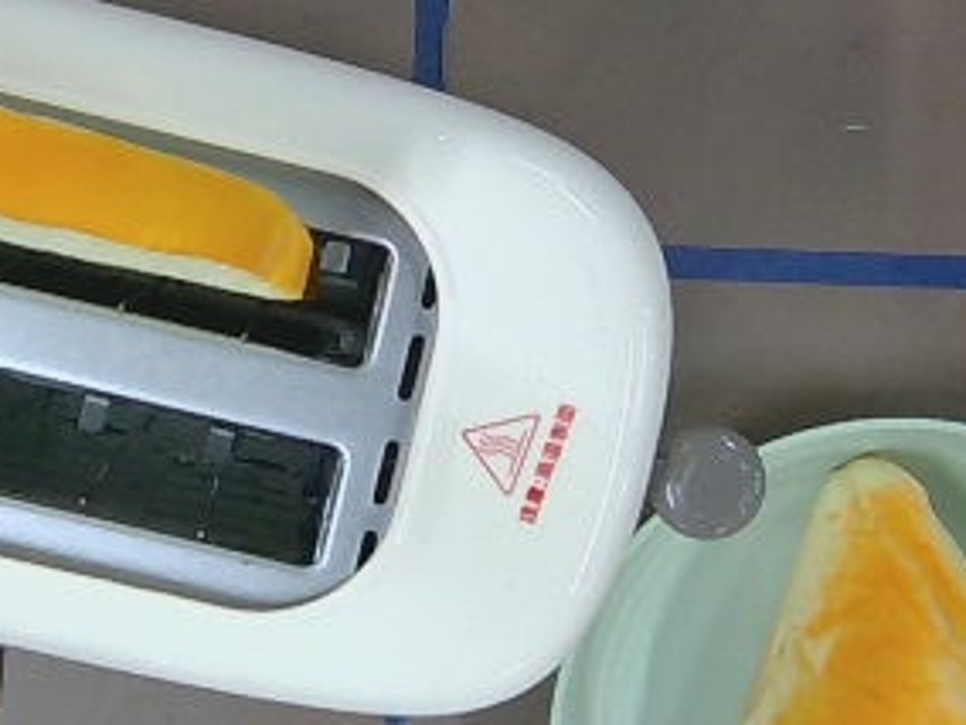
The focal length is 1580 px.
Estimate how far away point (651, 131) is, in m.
0.469
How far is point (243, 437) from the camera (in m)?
0.339
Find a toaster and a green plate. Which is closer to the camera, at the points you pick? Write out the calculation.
Toaster: at (352, 495), depth ≈ 31.9 cm
Green plate: at (647, 699), depth ≈ 49.1 cm
Compare the depths: 31.9 < 49.1
Answer: toaster
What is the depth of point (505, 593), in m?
0.316
